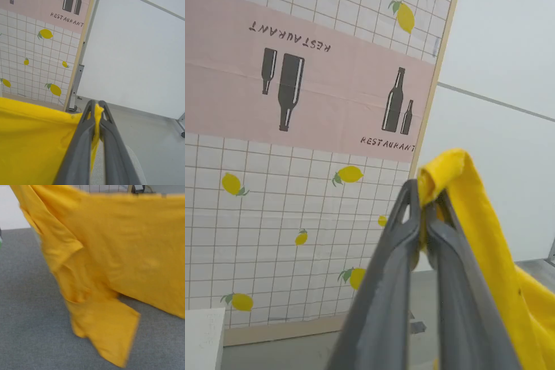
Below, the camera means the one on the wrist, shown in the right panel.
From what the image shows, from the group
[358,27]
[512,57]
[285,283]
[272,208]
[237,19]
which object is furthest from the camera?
[512,57]

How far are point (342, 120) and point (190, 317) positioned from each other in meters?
0.646

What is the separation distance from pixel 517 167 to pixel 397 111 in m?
0.795

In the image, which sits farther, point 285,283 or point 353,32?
point 285,283

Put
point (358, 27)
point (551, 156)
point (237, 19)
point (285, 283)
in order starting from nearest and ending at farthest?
point (237, 19) < point (358, 27) < point (285, 283) < point (551, 156)

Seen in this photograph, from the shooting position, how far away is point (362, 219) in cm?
87.1

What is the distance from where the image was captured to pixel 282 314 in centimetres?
89.6

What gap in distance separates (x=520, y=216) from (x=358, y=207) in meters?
0.974

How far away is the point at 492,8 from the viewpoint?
92.9 centimetres

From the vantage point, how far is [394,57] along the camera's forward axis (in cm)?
72.2

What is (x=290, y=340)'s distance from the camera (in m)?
0.938

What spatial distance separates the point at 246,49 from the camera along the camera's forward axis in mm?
618

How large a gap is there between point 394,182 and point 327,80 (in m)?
0.354

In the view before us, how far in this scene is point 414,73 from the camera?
0.757m

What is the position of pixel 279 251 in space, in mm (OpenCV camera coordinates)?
(-248, 182, 820)

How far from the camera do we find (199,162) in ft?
2.230

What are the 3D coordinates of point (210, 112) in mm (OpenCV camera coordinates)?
(-349, -161, 646)

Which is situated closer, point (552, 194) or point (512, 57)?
point (512, 57)

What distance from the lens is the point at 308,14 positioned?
0.625 meters

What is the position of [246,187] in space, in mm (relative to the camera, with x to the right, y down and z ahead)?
(-302, 4, 733)

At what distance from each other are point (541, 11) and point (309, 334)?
1.497 metres

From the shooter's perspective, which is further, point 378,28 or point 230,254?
point 230,254

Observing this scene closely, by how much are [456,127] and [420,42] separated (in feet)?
1.390
